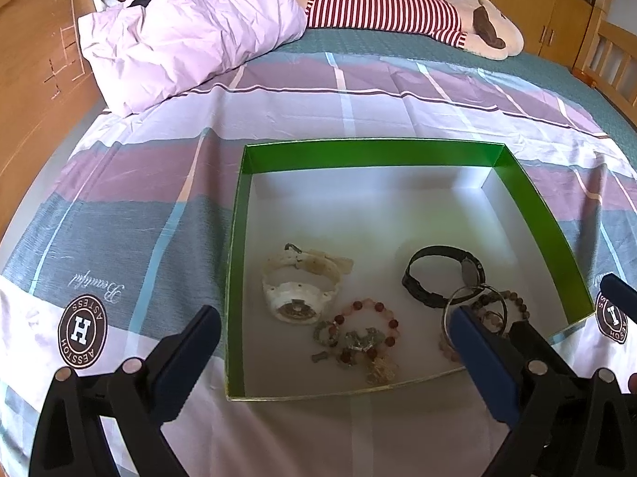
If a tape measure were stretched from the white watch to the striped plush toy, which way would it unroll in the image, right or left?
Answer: right
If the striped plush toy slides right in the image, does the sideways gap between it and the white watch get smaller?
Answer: no
